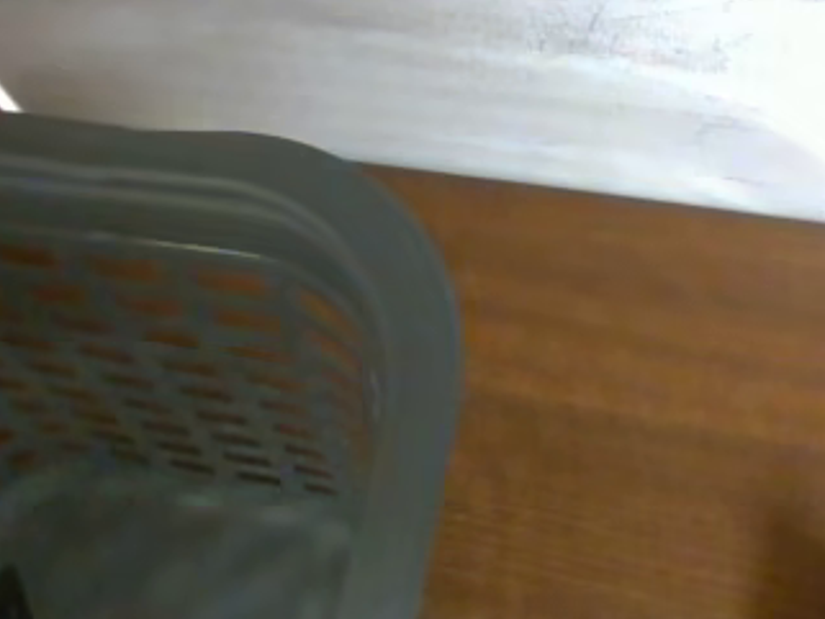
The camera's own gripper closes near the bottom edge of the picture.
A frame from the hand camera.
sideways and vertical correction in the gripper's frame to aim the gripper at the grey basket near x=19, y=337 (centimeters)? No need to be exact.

It's 17 centimeters to the left and 8 centimeters down in the gripper's frame.

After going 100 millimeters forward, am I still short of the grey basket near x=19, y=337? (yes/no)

Yes

